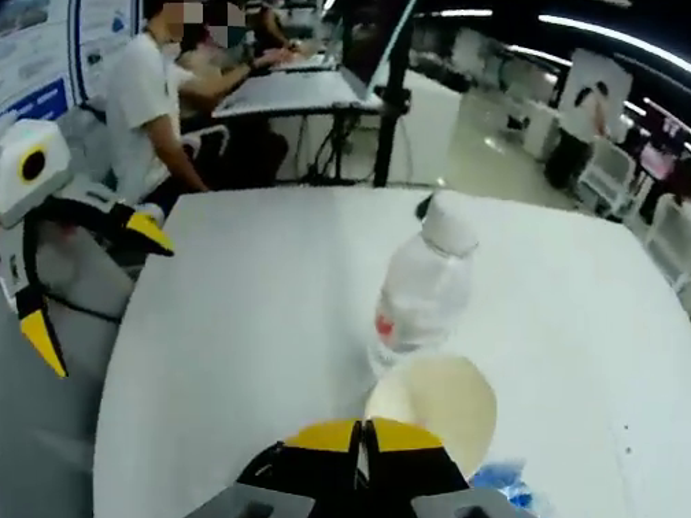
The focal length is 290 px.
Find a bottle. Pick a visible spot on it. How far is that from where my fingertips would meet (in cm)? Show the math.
Where the fingertips would meet: pixel (381, 399), depth ≈ 12.8 cm
Bottle: pixel (427, 288), depth ≈ 16.2 cm
Forward = object depth - fingertip depth = 16.2 - 12.8 = 3.4 cm
Right of the fingertips ≈ 2.8 cm
Down from the fingertips ≈ -5.1 cm
Straight-line distance = sqrt(forward^2 + right^2 + down^2) = sqrt(3.4^2 + 2.8^2 + (-5.1)^2) = 6.7 cm
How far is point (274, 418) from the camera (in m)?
0.22
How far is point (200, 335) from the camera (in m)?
0.26
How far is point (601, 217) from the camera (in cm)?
209.3
